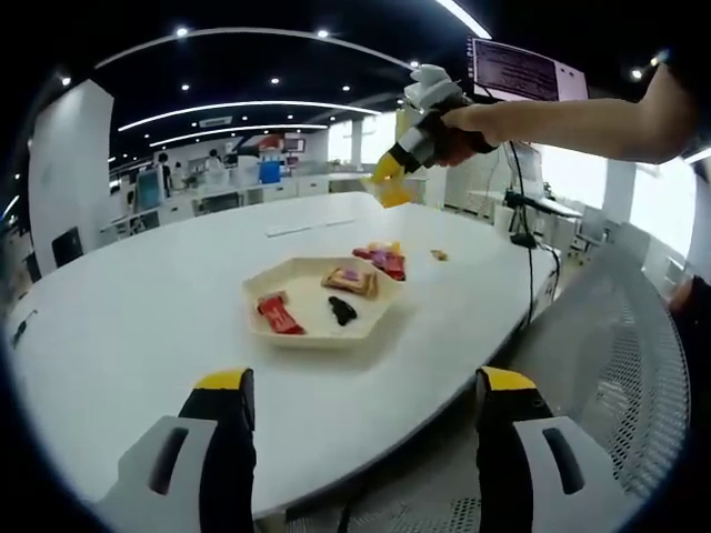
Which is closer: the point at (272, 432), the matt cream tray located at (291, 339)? the point at (272, 432)
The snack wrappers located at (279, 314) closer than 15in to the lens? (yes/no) yes
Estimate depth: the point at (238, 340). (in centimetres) 24.2cm
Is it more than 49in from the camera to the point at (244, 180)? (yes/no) yes
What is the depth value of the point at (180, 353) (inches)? 8.0in
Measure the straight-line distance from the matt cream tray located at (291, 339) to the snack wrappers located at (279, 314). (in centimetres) 5.0cm
